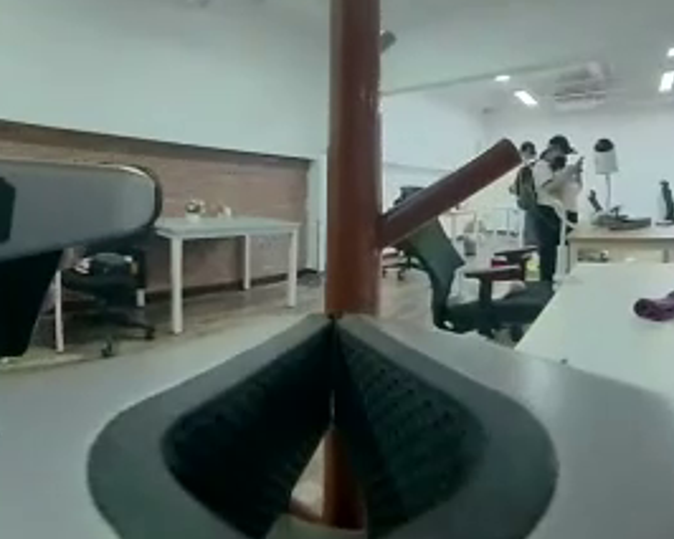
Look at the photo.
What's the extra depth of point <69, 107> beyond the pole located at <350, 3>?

2.14 meters

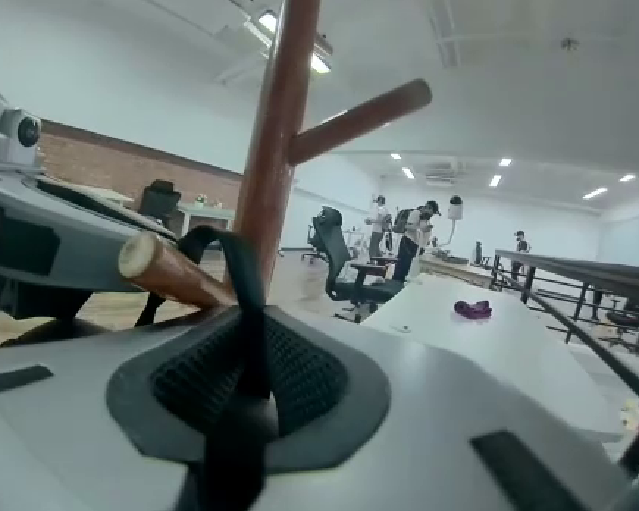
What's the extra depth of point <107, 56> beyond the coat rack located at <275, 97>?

1.00 meters

